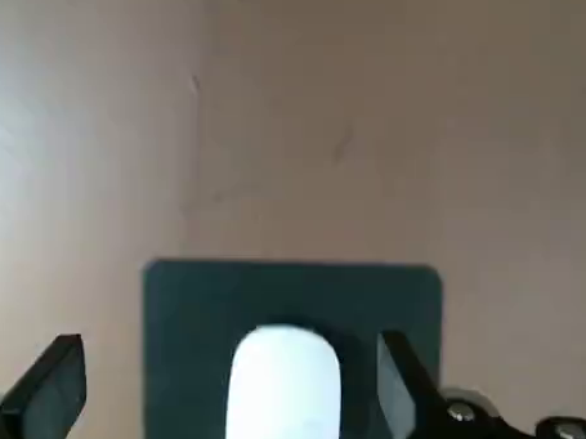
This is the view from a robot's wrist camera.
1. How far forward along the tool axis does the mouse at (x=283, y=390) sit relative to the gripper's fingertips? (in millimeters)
about 99mm
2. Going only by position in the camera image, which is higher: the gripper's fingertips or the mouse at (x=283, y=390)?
the gripper's fingertips
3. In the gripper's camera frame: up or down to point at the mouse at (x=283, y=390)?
down
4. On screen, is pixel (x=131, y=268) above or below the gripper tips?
above
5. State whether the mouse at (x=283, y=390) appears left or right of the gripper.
right
